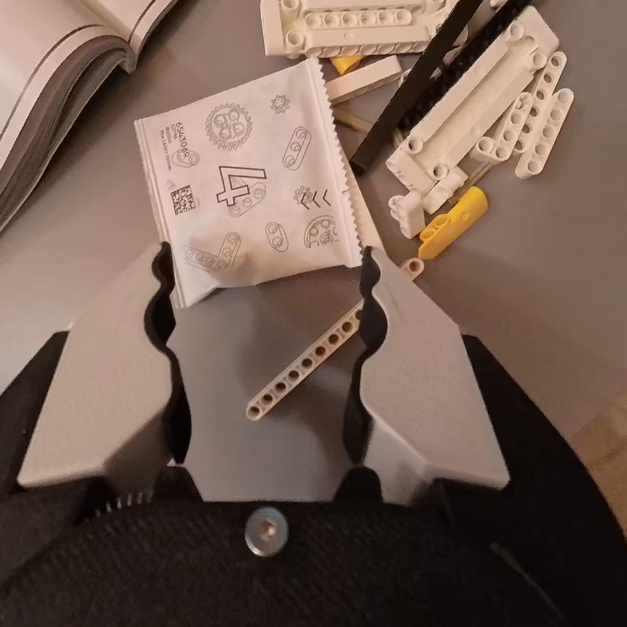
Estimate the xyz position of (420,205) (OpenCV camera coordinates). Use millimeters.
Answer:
(43, -46, 151)

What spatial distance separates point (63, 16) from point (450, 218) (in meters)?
0.176

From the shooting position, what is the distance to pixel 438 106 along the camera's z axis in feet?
0.501

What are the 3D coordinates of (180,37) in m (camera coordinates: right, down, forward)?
(-0.062, -0.130, 0.153)

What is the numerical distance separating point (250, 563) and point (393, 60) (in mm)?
182

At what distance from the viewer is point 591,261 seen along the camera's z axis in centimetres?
17.9

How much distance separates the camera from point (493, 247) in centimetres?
17.5

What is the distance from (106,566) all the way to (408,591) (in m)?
0.038

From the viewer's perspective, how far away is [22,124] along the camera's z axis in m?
0.125

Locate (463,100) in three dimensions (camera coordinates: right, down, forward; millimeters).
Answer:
(65, -95, 160)

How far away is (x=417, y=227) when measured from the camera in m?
0.162

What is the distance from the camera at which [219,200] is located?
155 millimetres

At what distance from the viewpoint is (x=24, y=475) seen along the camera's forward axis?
0.190 ft

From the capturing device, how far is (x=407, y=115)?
159 mm

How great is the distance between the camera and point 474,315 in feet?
0.582

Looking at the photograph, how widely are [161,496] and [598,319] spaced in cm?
19.8

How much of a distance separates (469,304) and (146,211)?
0.512ft
